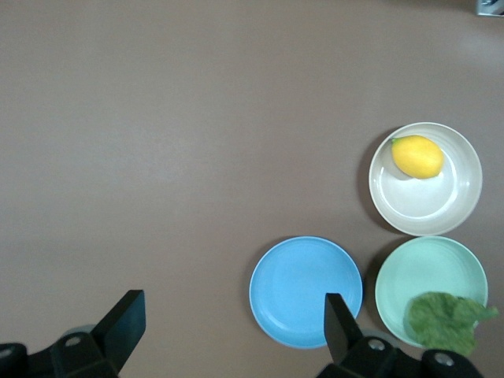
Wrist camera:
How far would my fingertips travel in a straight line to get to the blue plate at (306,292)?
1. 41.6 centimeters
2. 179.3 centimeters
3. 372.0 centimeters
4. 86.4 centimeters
1
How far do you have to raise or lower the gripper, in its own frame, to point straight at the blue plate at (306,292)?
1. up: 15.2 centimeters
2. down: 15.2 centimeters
2
